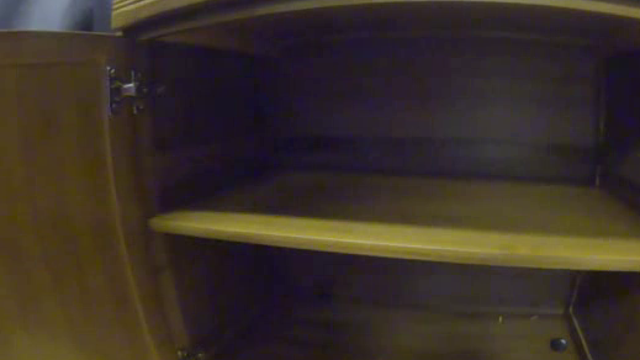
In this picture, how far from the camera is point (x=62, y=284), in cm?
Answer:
27.1 centimetres
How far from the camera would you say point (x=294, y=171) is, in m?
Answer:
0.558 metres
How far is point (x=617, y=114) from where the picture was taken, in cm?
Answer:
40.2 centimetres
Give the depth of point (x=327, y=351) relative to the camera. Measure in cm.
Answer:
53.8 centimetres
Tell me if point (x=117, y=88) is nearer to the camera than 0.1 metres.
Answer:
no
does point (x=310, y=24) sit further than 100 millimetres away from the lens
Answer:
yes
